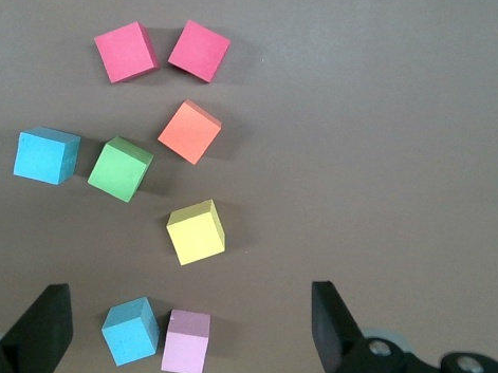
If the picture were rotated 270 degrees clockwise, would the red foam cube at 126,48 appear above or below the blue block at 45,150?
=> Above.
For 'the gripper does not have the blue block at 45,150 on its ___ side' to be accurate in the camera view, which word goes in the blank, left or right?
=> Right.
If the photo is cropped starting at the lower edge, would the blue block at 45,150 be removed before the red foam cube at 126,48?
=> Yes.
